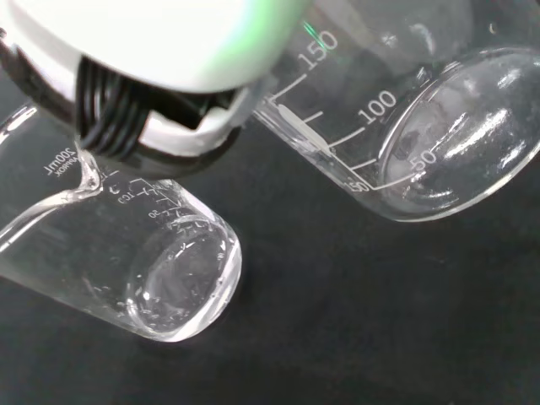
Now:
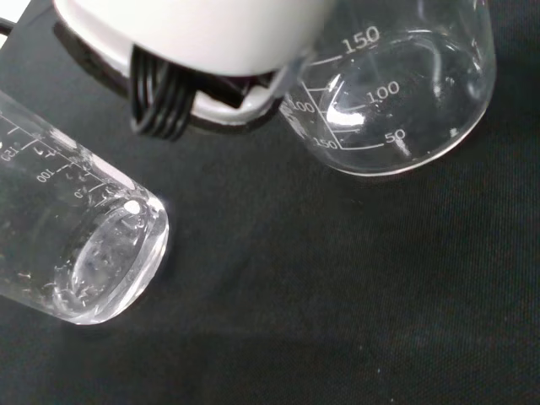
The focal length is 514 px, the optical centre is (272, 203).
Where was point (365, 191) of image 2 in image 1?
[447, 249]
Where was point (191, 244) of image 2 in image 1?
[265, 275]
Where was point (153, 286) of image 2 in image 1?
[230, 311]
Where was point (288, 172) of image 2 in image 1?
[364, 217]
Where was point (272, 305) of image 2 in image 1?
[356, 349]
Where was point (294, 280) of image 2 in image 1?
[378, 328]
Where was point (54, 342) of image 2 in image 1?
[126, 354]
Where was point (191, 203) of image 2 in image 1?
[262, 233]
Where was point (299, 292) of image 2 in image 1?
[383, 340]
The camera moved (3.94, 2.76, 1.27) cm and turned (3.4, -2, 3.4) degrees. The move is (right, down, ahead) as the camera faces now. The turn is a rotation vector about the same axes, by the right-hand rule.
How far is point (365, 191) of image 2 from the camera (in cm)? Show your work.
In image 1: (447, 249)
Lens distortion: small
Corrected for the turn = (447, 249) rotated by (-3.4, 2, -3.4) degrees = (472, 269)
Parallax in x = 472 − 365 = 107 px
Pixels from centre = 472 − 272 = 200 px
Depth = (focal length × move right − pixels from centre × move ahead) ÷ parallax = (514 × 3.94 − 200 × 1.27) ÷ 107 = (2025.16 − 254) ÷ 107 = 1771.16 ÷ 107 = 16.6 cm
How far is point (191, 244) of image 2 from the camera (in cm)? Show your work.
In image 1: (265, 275)
Lens distortion: small
Corrected for the turn = (265, 275) rotated by (-3.4, 2, -3.4) degrees = (288, 306)
Parallax in x = 288 − 191 = 97 px
Pixels from centre = 288 − 272 = 16 px
Depth = (focal length × move right − pixels from centre × move ahead) ÷ parallax = (514 × 3.94 − 16 × 1.27) ÷ 97 = (2025.16 − 20.32) ÷ 97 = 2004.84 ÷ 97 = 20.7 cm
